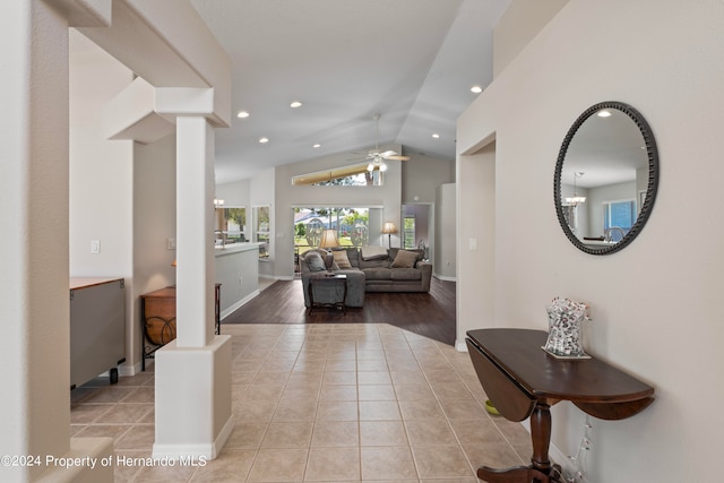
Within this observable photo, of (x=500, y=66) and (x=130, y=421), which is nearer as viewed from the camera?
(x=130, y=421)

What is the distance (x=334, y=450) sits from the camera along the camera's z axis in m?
2.26

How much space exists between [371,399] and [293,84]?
351cm

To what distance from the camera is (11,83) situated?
926 millimetres

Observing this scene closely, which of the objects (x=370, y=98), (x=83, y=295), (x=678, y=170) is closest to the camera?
(x=678, y=170)

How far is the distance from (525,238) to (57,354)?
2403 millimetres

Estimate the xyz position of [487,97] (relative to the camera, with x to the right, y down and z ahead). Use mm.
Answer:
(1053, -1211, 3268)

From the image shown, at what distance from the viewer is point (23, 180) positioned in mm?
942

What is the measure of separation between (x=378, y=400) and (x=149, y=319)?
7.17 feet

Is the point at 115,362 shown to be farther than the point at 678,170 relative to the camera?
Yes

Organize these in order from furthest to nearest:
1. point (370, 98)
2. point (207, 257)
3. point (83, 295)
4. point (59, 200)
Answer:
point (370, 98)
point (83, 295)
point (207, 257)
point (59, 200)

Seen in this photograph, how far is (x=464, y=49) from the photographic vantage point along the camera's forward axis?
4082 mm

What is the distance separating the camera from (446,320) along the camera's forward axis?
5.58 meters

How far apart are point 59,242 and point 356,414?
219 cm

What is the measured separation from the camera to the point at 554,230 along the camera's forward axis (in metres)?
2.13

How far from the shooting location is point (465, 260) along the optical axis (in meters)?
4.03

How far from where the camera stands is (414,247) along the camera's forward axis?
10.7 meters

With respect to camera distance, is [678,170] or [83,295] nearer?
[678,170]

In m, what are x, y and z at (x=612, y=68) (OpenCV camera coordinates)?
(1.05, -0.73, 1.63)

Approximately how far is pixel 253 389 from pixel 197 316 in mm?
1210

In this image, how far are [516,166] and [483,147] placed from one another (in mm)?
1334

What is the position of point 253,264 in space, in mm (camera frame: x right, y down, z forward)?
(-2013, 422, 7227)

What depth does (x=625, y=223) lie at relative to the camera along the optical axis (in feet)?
5.18
